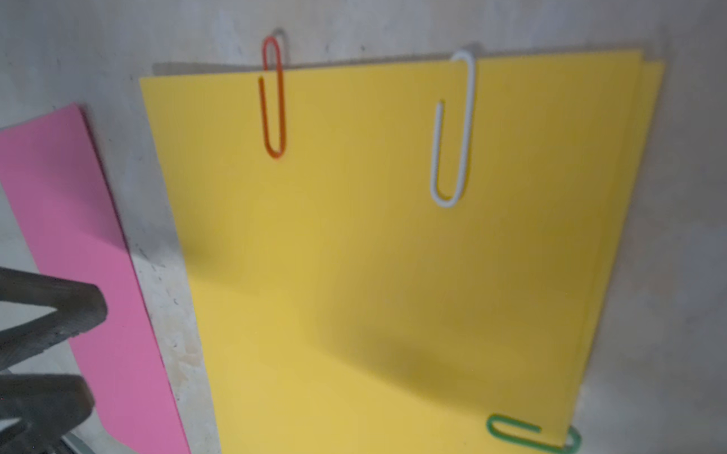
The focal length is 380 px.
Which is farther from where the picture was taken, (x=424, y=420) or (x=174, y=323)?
(x=174, y=323)

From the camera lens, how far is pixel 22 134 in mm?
232

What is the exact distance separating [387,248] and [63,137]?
183 mm

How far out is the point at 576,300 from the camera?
7.0 cm

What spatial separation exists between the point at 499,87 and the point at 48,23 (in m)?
0.19

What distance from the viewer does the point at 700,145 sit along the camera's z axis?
0.182ft

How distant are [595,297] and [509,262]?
0.057ft

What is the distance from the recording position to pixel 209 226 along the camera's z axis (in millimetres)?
144

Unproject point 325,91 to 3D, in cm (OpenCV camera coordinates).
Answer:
(-0.9, -2.9, 9.8)

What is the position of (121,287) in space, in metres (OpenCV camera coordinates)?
(-0.124, 0.031, 0.205)

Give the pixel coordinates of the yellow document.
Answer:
(389, 311)

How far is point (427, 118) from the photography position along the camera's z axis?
0.272 ft

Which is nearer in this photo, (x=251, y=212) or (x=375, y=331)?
(x=375, y=331)

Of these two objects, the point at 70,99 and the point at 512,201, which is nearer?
the point at 512,201

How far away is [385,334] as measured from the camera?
0.334 feet

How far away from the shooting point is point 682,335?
0.06 metres

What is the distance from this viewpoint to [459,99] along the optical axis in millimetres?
78
